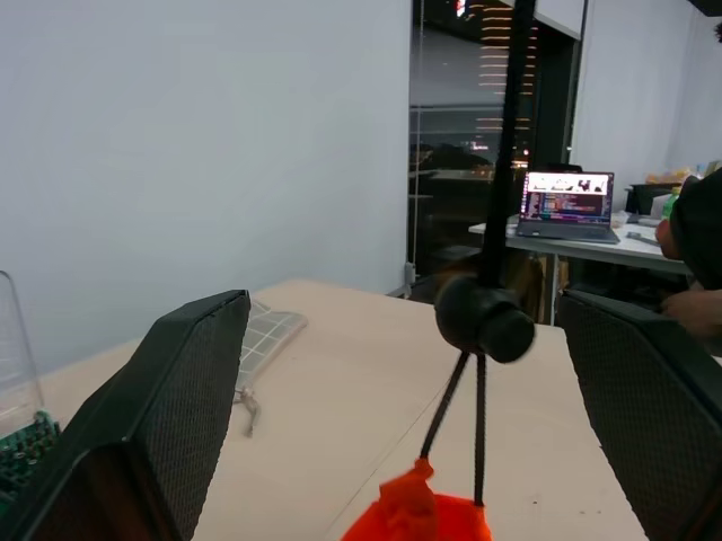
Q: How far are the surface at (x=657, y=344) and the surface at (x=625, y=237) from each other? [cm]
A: 134.5 centimeters
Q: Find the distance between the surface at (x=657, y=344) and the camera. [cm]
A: 7.1 centimeters
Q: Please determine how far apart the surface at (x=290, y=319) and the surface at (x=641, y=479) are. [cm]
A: 54.9 centimeters
